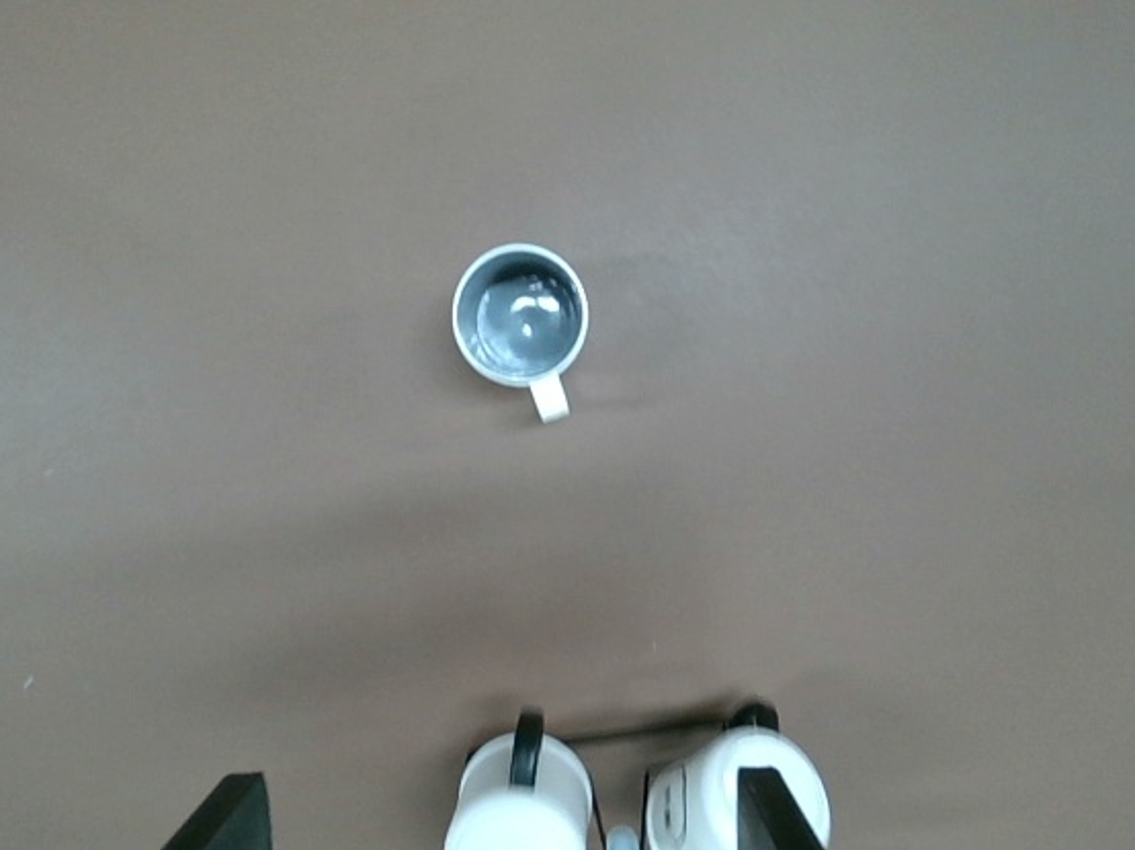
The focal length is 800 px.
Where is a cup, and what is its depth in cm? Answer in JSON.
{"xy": [517, 838], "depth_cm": 47.1}
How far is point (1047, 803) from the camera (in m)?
0.62
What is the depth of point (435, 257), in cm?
56.0
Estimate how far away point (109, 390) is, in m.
0.58
